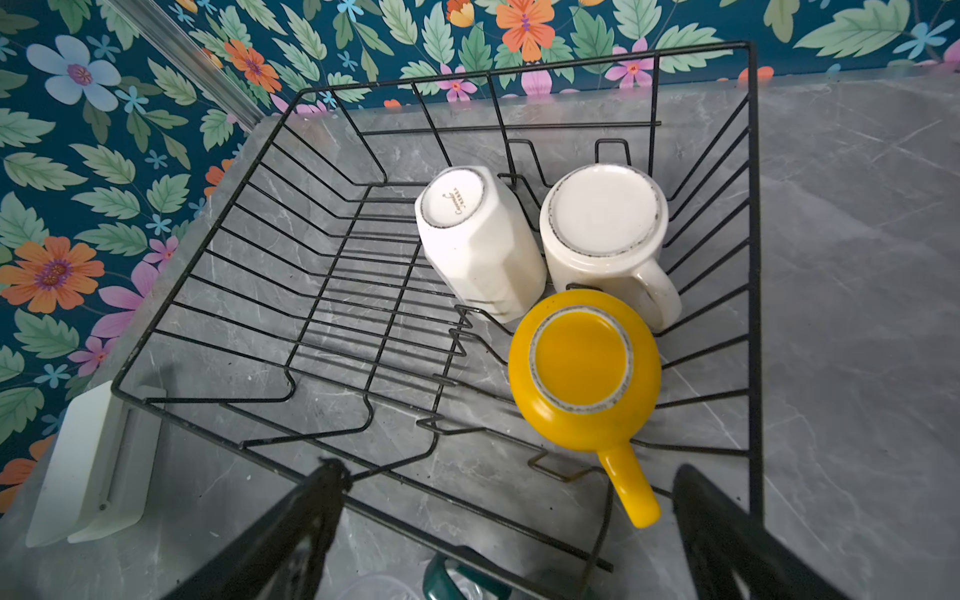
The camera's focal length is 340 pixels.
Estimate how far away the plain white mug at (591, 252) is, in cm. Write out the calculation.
Actual size: about 7.1 cm
Edges: (546, 259), (661, 242)
Size in pixels = sqrt((661 - 546)^2 + (259 - 242)^2) = 116 px
Distance from the camera = focal length * actual size / size in pixels = 340 * 7.1 / 116 = 20.8 cm
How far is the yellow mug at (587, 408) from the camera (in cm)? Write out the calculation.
Actual size: about 6.4 cm
Edges: (519, 408), (653, 408)
Size in pixels = 653 - 519 = 134 px
Distance from the camera = focal length * actual size / size in pixels = 340 * 6.4 / 134 = 16.2 cm
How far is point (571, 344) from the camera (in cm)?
17.3
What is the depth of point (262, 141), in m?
0.613
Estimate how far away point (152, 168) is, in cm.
57.4
